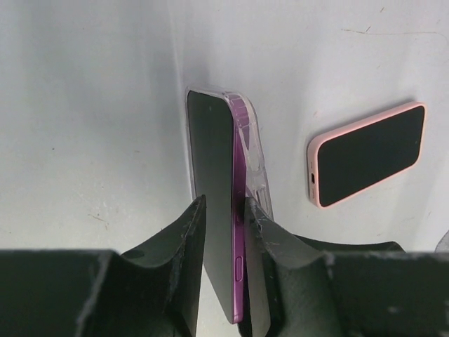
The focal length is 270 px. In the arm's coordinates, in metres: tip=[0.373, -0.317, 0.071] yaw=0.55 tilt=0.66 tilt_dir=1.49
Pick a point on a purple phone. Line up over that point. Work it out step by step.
Purple phone: pixel (214, 182)
Going straight down, the gripper lands at: (218, 198)
Gap right in the picture ~ 0.002 m
Gap up in the picture ~ 0.005 m
Picture right, in the arm's axes = (cos(yaw), sin(yaw)) = (cos(0.55), sin(0.55)) = (0.853, 0.523)
Picture up, in the arm's axes = (-sin(yaw), cos(yaw)) = (-0.523, 0.853)
Move = gap right * picture right + gap up * picture up = 0.002 * (0.853, 0.523) + 0.005 * (-0.523, 0.853) = (-0.001, 0.005) m
Goal = tip + move = (0.373, -0.317) + (-0.001, 0.005) = (0.372, -0.312) m
Distance to move = sqrt((-0.001)**2 + 0.005**2) = 0.005 m
Lined up already (within 0.02 m)? 0.005 < 0.02, so yes
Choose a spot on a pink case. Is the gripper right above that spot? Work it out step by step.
Pink case: pixel (366, 154)
Going straight down, the gripper lands at: (218, 198)
Gap right in the picture ~ 0.178 m
Gap up in the picture ~ -0.012 m (measured in the arm's xy plane; from this camera angle, the point appears above the landing spot)
Picture right, in the arm's axes = (cos(yaw), sin(yaw)) = (cos(0.55), sin(0.55)) = (0.853, 0.523)
Picture up, in the arm's axes = (-sin(yaw), cos(yaw)) = (-0.523, 0.853)
Move = gap right * picture right + gap up * picture up = 0.178 * (0.853, 0.523) + (-0.012) * (-0.523, 0.853) = (0.158, 0.083) m
Goal = tip + move = (0.373, -0.317) + (0.158, 0.083) = (0.531, -0.234) m
Distance to move = sqrt(0.158**2 + 0.083**2) = 0.178 m
Lined up (within 0.02 m)? 0.178 >= 0.02, so no
